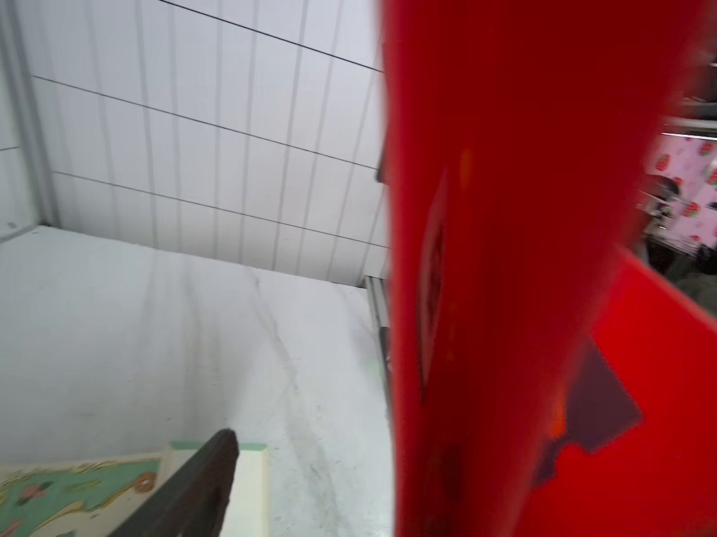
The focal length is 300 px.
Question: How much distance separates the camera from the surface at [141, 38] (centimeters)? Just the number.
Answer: 52.9

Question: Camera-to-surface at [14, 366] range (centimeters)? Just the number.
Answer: 35.8

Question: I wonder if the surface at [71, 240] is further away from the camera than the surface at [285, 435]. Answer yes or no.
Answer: yes

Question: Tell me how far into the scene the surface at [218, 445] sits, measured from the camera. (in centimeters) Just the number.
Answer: 8.3

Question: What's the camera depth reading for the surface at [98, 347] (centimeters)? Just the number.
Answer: 41.1

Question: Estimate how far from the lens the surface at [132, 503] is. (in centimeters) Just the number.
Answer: 28.1

